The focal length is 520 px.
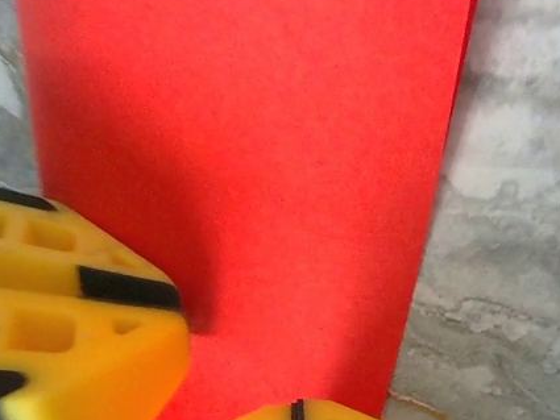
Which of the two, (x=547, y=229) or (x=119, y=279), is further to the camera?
(x=119, y=279)

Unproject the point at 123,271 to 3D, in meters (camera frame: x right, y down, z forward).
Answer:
(-0.033, 0.013, 0.108)

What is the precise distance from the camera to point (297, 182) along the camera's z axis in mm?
96

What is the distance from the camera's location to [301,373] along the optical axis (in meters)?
0.104

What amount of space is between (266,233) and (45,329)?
0.043 meters

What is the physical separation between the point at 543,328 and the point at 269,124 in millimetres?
58

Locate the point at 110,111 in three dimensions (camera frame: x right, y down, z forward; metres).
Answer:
(-0.038, -0.022, 0.117)

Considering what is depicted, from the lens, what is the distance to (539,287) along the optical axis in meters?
0.078

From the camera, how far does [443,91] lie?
8.0 centimetres

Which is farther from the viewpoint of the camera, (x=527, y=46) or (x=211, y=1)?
(x=211, y=1)

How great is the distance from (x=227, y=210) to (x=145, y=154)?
0.024 m

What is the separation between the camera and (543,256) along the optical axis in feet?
0.252

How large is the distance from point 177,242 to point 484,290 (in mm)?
65

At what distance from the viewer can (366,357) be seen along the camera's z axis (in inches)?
3.75

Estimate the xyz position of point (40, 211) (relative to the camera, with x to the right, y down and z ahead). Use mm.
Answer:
(-54, 0, 117)

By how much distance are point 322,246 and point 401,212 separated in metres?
0.017

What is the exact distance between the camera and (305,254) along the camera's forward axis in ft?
0.322

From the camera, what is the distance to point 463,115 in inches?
3.16

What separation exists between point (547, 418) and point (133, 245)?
9.1 cm

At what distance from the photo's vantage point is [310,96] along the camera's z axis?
9.2cm

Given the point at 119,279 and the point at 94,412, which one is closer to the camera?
the point at 94,412
